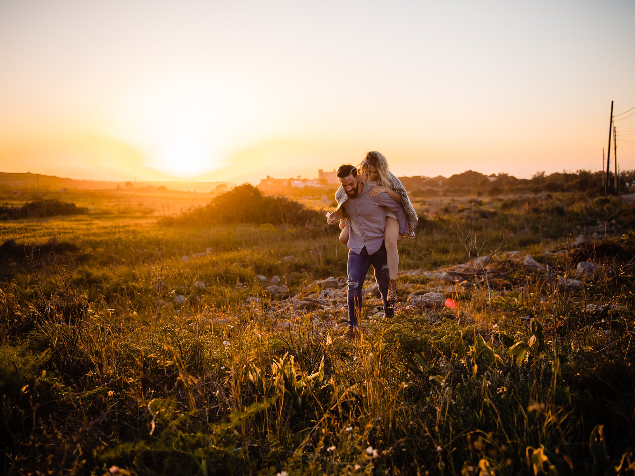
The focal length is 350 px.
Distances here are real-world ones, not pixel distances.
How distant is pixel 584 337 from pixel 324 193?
5825 cm

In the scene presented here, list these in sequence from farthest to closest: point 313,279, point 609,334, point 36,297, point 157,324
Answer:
point 313,279
point 36,297
point 157,324
point 609,334

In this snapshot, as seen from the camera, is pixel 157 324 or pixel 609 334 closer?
pixel 609 334

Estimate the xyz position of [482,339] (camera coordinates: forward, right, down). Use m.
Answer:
(2.73, 1.27, 0.78)

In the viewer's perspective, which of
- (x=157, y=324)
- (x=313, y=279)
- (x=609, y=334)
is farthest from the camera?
(x=313, y=279)

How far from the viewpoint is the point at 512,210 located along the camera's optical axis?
19.9m

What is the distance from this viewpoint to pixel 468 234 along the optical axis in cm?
1101

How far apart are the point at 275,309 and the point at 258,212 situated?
13.9 metres

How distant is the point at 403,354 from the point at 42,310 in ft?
15.3

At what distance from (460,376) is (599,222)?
17.3 m

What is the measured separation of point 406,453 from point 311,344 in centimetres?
138

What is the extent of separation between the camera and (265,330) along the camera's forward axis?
3694mm

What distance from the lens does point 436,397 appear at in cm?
227

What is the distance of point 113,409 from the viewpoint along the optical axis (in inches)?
96.9

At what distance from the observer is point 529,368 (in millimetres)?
2567

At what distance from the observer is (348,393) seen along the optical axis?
245cm

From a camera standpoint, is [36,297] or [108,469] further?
[36,297]

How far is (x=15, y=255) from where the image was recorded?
9.65m

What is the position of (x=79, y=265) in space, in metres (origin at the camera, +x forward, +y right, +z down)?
(8.12, -5.65, 0.66)

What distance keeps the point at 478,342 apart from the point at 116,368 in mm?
2897

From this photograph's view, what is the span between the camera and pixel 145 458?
2.03 metres

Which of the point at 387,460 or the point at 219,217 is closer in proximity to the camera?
the point at 387,460

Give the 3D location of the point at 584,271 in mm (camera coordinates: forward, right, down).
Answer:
(6565, 4867, 621)
